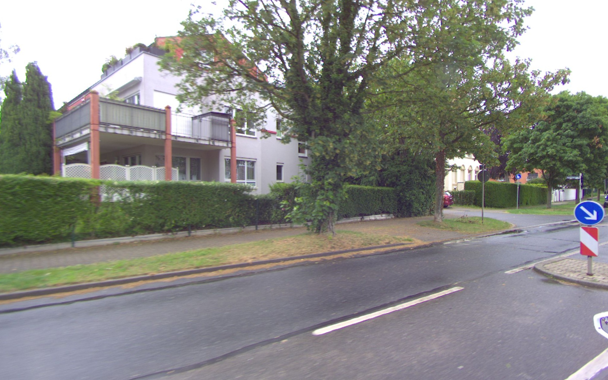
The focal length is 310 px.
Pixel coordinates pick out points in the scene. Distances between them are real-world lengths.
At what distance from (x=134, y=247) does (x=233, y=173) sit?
803 cm

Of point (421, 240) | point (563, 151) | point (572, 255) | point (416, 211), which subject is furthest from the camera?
point (563, 151)

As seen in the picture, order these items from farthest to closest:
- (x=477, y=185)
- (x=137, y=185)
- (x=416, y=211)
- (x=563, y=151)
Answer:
(x=477, y=185)
(x=563, y=151)
(x=416, y=211)
(x=137, y=185)

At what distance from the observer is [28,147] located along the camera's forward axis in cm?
1424

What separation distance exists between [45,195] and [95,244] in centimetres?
159

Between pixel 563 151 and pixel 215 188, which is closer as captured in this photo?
pixel 215 188

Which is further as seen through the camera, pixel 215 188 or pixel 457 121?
pixel 457 121

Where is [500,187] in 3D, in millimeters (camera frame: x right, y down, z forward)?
(18871, -193, 29921)

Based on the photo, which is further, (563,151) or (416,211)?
(563,151)

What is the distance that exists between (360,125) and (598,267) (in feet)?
20.4

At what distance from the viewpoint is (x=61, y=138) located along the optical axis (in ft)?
45.6

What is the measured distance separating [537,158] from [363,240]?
25318mm

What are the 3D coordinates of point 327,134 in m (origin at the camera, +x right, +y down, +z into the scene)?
(0.68, -1.56, 9.21)

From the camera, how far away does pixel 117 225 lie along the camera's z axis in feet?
28.6

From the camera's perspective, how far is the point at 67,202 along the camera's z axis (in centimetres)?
789

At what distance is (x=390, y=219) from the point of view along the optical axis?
15.5 meters

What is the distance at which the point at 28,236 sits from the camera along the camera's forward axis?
7.61 meters

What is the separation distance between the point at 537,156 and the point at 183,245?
2931 cm

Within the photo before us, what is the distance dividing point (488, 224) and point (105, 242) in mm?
14896

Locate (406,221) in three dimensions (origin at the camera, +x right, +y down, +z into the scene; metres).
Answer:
(4.86, 1.43, 14.75)

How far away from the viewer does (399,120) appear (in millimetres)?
10748

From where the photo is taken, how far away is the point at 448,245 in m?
9.30

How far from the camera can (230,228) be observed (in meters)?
11.0
